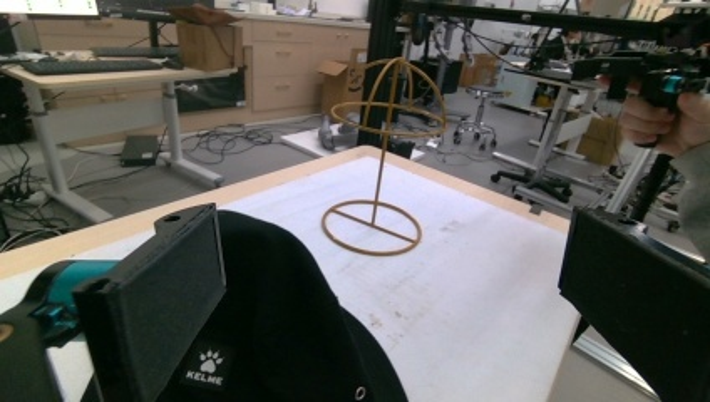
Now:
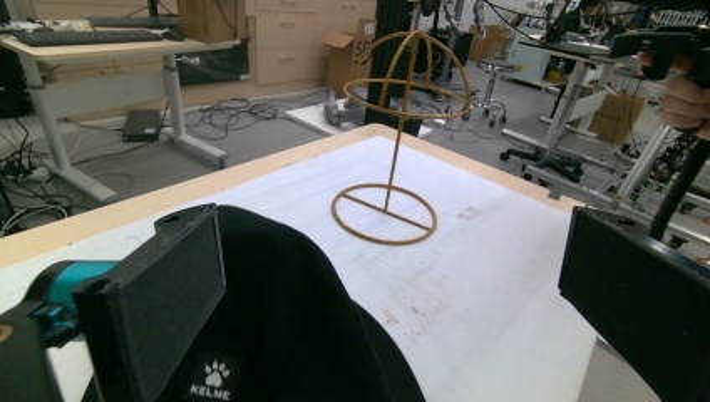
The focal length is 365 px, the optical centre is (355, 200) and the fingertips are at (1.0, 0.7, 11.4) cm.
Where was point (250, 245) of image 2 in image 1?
[246, 246]
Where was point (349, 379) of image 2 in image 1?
[331, 365]
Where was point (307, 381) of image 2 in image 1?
[293, 367]
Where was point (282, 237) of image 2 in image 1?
[274, 236]
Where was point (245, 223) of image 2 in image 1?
[239, 224]
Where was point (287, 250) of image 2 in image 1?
[278, 248]
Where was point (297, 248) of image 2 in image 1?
[287, 246]
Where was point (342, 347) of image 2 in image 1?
[325, 335]
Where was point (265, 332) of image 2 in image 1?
[257, 323]
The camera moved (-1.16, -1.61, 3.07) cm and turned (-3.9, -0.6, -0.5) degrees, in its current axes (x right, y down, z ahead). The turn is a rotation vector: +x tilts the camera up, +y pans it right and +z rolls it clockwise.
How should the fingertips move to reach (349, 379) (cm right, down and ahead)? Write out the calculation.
Match in image 1: (331, 365)
Lens distortion: small
Corrected for the turn = (331, 365) rotated by (3.9, 0.6, 0.5) degrees = (334, 336)
Disparity in y = 336 - 379 = -43 px
Pixels from centre = 336 - 200 = 136 px
Depth = (focal length * move down - pixels from centre * move ahead) / disparity = (365 * (-1.61) - 136 * 3.07) / (-43) = (-587.65 - 417.52) / (-43) = -1005.17 / (-43) = 23.4 cm
Right of the camera = (x - centre x) * depth / focal length = (349 - 355) * 23.4 / 365 = -0.4 cm
Down from the camera = (y - centre y) * depth / focal length = (379 - 200) * 23.4 / 365 = 11.5 cm
From the fingertips = (right, down, depth) - fingertips = (-0.4, 11.5, 23.4) - (1.0, 0.7, 11.4) = (-1.4, 10.8, 12.0) cm
Would the fingertips close on that exact spot? no
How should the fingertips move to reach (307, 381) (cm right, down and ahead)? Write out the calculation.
Match in image 1: (293, 367)
Lens distortion: small
Corrected for the turn = (293, 367) rotated by (3.9, 0.6, 0.5) degrees = (297, 337)
Disparity in y = 337 - 381 = -44 px
Pixels from centre = 337 - 200 = 137 px
Depth = (focal length * move down - pixels from centre * move ahead) / disparity = (365 * (-1.61) - 137 * 3.07) / (-44) = (-587.65 - 420.59) / (-44) = -1008.24 / (-44) = 22.9 cm
Right of the camera = (x - centre x) * depth / focal length = (307 - 355) * 22.9 / 365 = -3.0 cm
Down from the camera = (y - centre y) * depth / focal length = (381 - 200) * 22.9 / 365 = 11.4 cm
From the fingertips = (right, down, depth) - fingertips = (-3.0, 11.4, 22.9) - (1.0, 0.7, 11.4) = (-4.0, 10.7, 11.5) cm
Would the fingertips close on that exact spot? no
